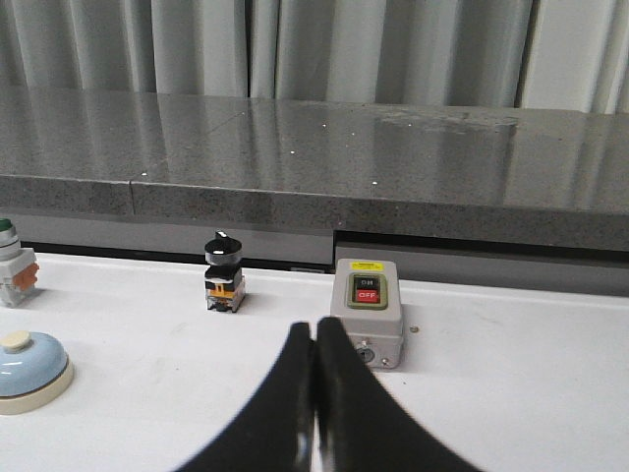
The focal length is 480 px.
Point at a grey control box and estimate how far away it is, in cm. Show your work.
Pixel: (366, 295)
Edges: (330, 313), (401, 313)
Apparent size = 401 − 330 = 71 px
True size ≈ 5.6 cm
Distance from the camera = focal length × true size ÷ apparent size = 480 × 5.6 ÷ 71 = 37.9 cm
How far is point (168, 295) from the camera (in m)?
0.495
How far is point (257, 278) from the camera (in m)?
0.527
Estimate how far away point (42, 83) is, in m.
1.168
